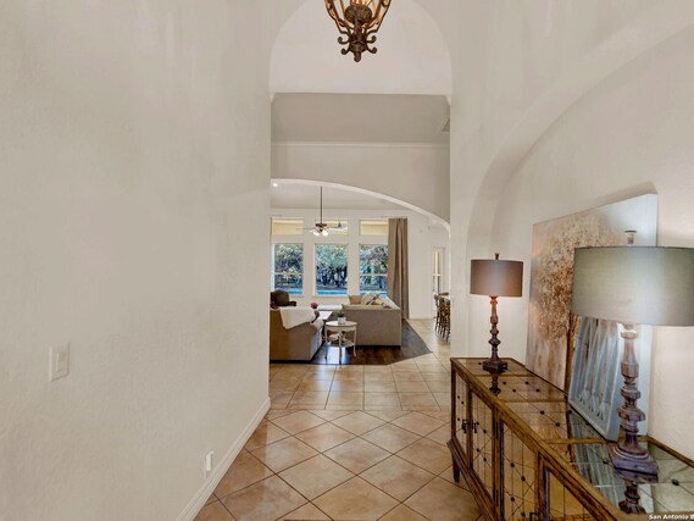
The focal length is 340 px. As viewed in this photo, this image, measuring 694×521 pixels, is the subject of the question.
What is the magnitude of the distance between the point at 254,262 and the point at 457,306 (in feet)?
6.82

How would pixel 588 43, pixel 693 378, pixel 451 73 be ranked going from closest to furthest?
pixel 693 378, pixel 588 43, pixel 451 73

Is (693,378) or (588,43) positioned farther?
(588,43)

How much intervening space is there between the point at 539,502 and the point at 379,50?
4.18 meters

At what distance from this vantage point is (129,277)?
158 centimetres

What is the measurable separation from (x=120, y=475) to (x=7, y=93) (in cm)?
148

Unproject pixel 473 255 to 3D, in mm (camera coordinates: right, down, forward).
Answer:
(1202, -45, 3189)

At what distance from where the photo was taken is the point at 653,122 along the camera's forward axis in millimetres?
1424

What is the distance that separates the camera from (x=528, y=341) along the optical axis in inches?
92.2

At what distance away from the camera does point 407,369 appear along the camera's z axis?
200 inches

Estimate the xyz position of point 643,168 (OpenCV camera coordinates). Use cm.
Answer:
(132, -41, 147)

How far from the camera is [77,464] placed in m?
1.31

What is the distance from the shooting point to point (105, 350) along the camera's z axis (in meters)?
1.45

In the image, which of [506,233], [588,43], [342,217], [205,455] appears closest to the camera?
[588,43]

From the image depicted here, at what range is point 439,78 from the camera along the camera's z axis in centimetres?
407

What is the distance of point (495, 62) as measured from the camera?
253cm

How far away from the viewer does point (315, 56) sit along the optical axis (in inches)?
156

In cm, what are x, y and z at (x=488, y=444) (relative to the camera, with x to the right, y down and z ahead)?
(77, 99, 182)

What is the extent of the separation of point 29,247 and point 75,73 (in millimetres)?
652

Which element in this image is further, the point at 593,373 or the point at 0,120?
the point at 593,373

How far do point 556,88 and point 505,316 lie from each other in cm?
174

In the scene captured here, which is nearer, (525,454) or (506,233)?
(525,454)

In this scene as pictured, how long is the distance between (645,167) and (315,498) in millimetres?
2631
